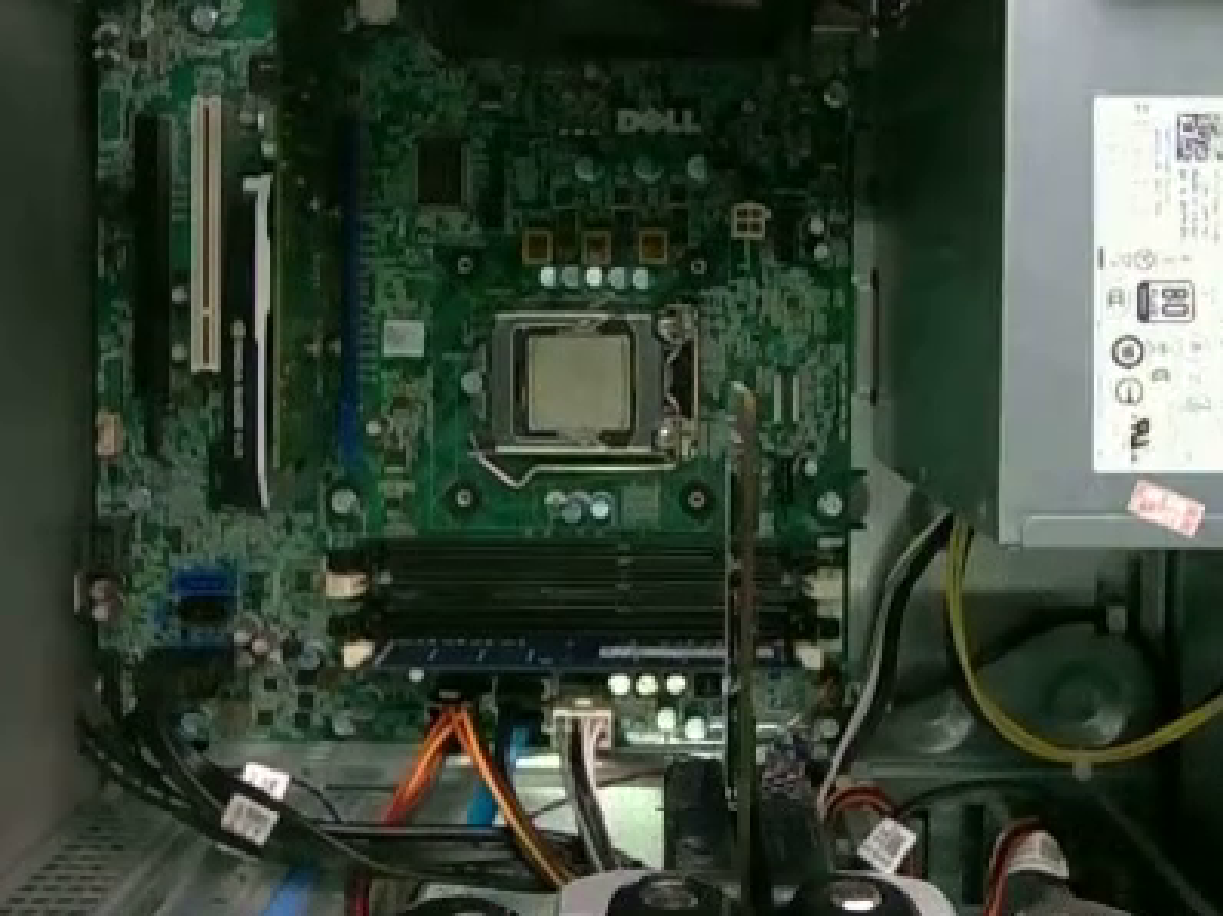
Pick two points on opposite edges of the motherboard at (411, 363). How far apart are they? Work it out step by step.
Real size ≈ 24.2 cm
Edge pixels: (100, 359), (853, 371)
Size in the image = √((853 − 100)² + (371 − 359)²) = 753 px
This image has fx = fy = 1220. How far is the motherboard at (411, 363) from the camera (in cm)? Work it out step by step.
Depth = focal length × real size ÷ size in the image = 1220 × 24.2 ÷ 753 = 39.2 cm
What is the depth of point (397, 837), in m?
0.344
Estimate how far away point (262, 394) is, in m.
0.321
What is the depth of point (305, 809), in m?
0.348
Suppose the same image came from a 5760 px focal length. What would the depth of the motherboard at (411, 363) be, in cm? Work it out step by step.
Depth = focal length × real size ÷ size in the image = 5760 × 24.2 ÷ 753 = 185.1 cm
